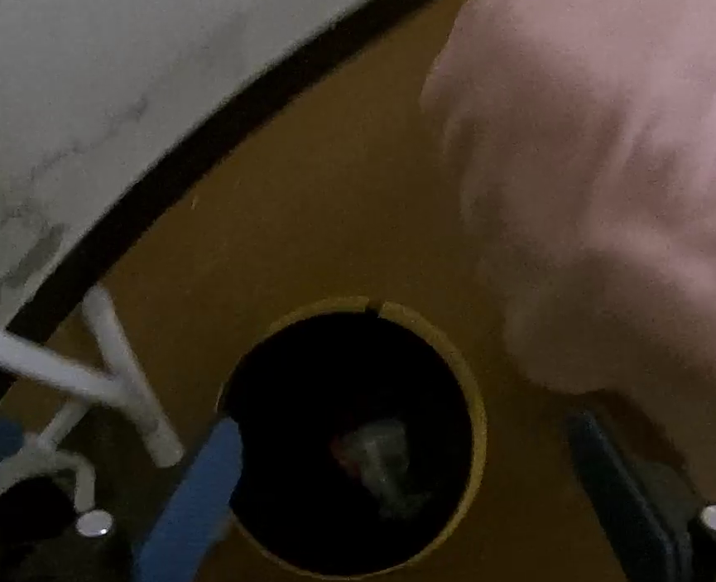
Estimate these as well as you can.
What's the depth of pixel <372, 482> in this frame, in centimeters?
Pixel <372, 482> sits about 51.9 cm away.
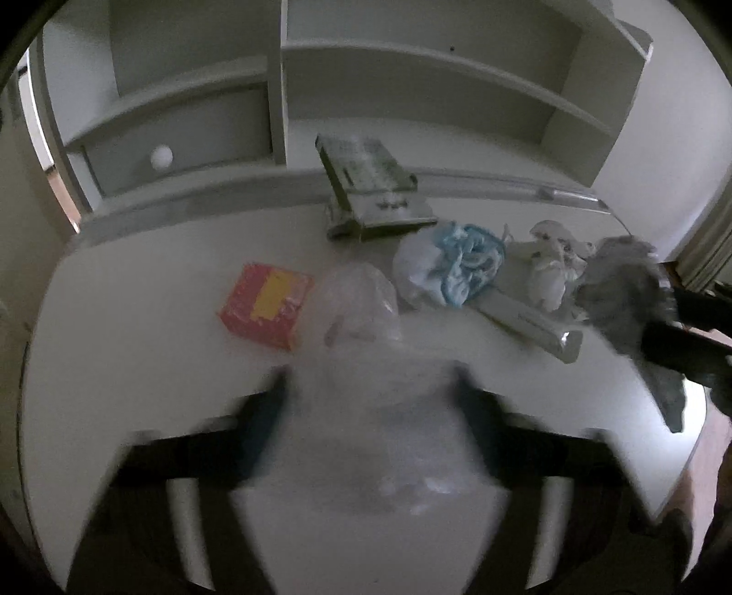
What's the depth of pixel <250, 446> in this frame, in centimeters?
Pixel <250, 446> sits about 6.6 cm away.
